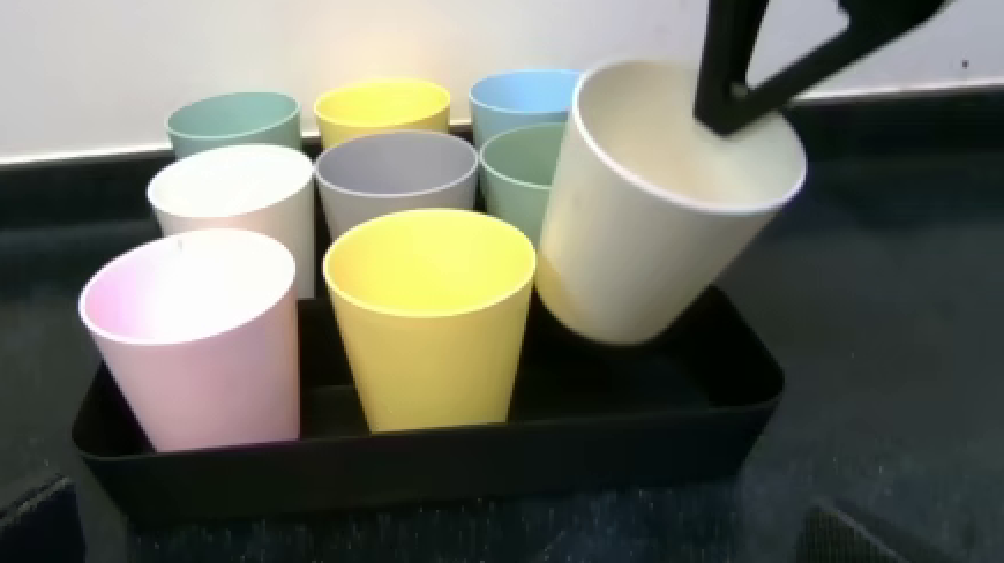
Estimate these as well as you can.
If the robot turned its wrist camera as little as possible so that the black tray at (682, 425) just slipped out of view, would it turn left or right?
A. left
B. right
A
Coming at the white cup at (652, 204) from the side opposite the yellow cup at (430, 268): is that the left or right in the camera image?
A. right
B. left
A
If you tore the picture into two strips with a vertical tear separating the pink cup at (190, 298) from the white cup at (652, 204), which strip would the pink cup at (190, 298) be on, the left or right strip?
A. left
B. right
A
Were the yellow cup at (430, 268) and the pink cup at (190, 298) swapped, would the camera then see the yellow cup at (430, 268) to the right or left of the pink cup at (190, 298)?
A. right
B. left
B
